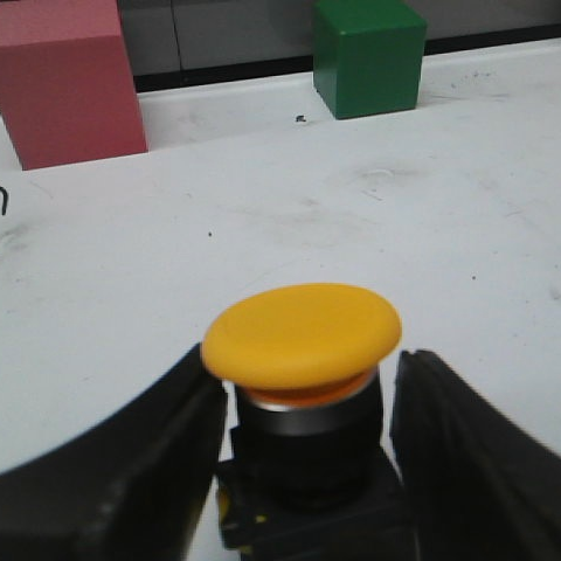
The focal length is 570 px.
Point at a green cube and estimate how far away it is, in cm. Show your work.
Location: (368, 46)
Edges: (314, 59), (421, 59)
Size in pixels = 421 - 314 = 107 px
Actual size ~ 6.0 cm
Depth = focal length * actual size / size in pixels = 570 * 6.0 / 107 = 32.0 cm
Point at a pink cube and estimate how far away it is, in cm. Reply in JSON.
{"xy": [54, 59], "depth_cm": 24.9}
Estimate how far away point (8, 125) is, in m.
0.26
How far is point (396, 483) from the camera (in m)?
0.11
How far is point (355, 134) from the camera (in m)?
0.31
